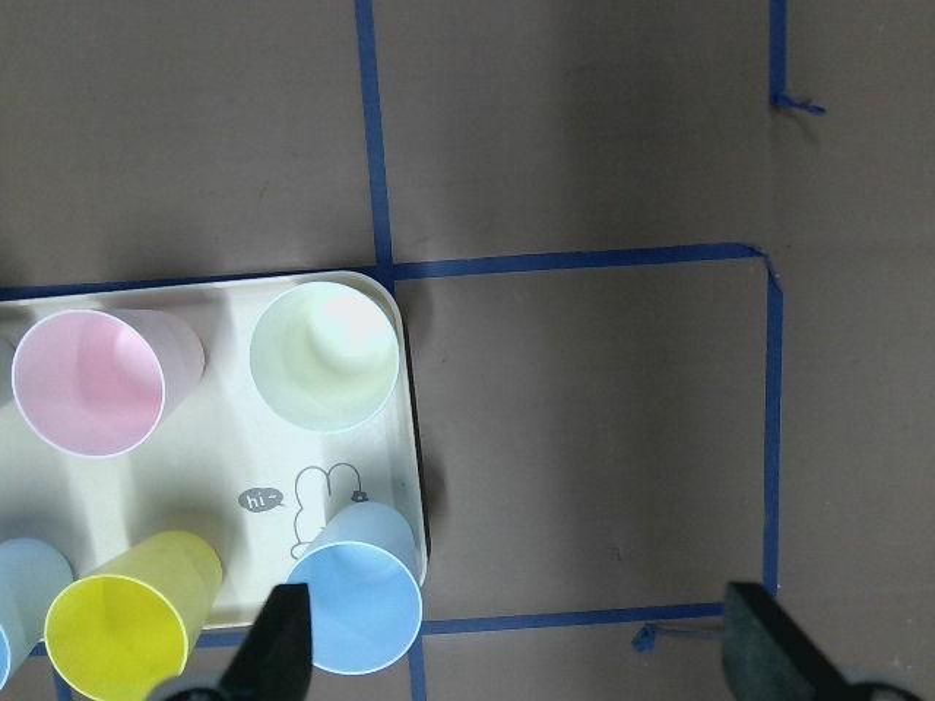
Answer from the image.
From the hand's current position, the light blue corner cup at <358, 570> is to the left.
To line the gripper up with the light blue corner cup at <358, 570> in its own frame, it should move 0.088 metres left and 0.116 metres down.
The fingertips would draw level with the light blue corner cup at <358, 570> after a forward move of 0.270 metres.
